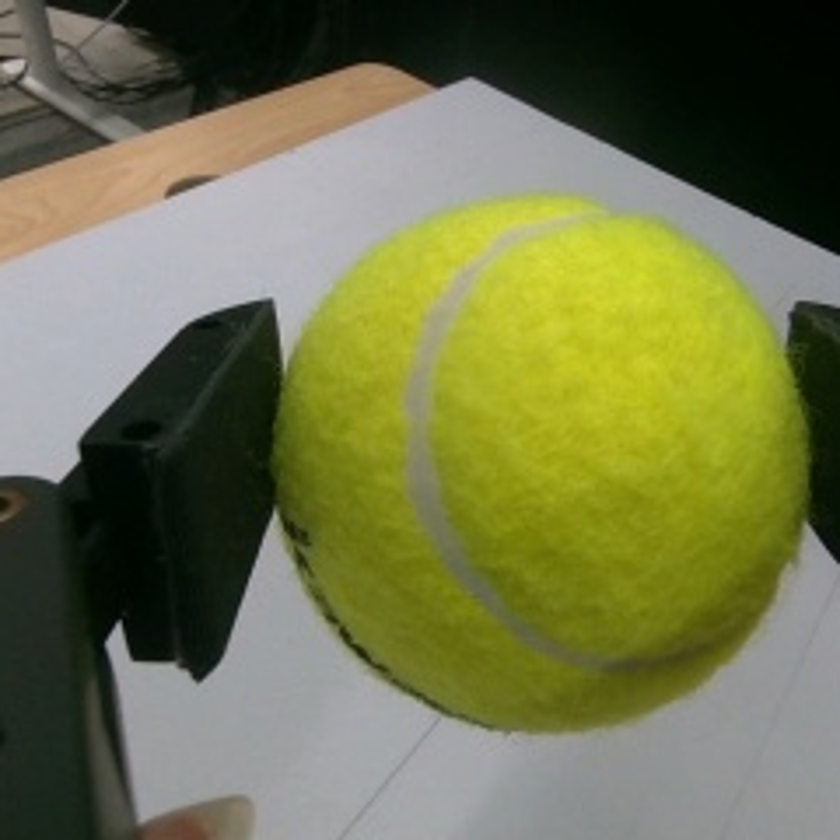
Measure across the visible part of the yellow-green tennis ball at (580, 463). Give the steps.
Real span ≈ 6.6 cm
Edge pixels: (274, 463), (806, 463)
Span in pixels = 806 - 274 = 532 px
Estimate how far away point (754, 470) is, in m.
0.085
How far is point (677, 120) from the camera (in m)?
1.156
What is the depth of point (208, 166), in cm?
50.1
